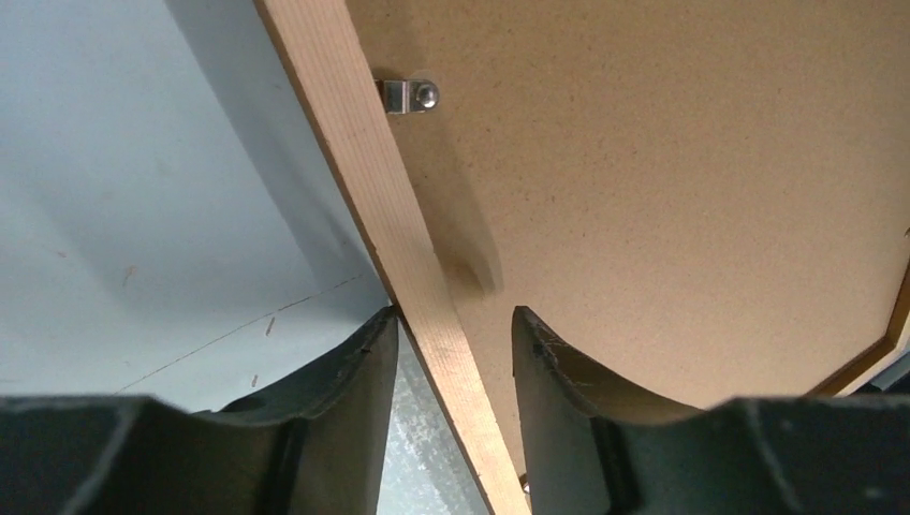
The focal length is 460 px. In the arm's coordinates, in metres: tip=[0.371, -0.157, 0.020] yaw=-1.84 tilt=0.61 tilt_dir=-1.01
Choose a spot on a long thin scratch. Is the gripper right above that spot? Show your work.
Long thin scratch: pixel (355, 278)
Spot straight below the gripper: (453, 317)
Error right in the picture ≈ -0.028 m
Error up in the picture ≈ 0.015 m
Picture right, in the arm's axes = (cos(yaw), sin(yaw)) = (cos(-1.84), sin(-1.84)) = (-0.266, -0.964)
Picture up, in the arm's axes = (-sin(yaw), cos(yaw)) = (0.964, -0.266)
Move = error right × picture right + error up × picture up = -0.028 × (-0.266, -0.964) + 0.015 × (0.964, -0.266) = (0.022, 0.023) m
New position = tip + move = (0.371, -0.157) + (0.022, 0.023) = (0.393, -0.134) m
Length of the move = √(0.022² + 0.023²) = 0.032 m
Lined up (within 0.02 m)? 0.032 ≥ 0.02, so no
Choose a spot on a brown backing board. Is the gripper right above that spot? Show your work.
Brown backing board: pixel (655, 155)
Spot straight below the gripper: (453, 317)
Error right in the picture ≈ 0.079 m
Error up in the picture ≈ 0.044 m
Picture right, in the arm's axes = (cos(yaw), sin(yaw)) = (cos(-1.84), sin(-1.84)) = (-0.266, -0.964)
Picture up, in the arm's axes = (-sin(yaw), cos(yaw)) = (0.964, -0.266)
Move = error right × picture right + error up × picture up = 0.079 × (-0.266, -0.964) + 0.044 × (0.964, -0.266) = (0.021, -0.088) m
New position = tip + move = (0.371, -0.157) + (0.021, -0.088) = (0.392, -0.245) m
Length of the move = √(0.021² + (-0.088)²) = 0.090 m
Lined up (within 0.02 m)? 0.090 ≥ 0.02, so no
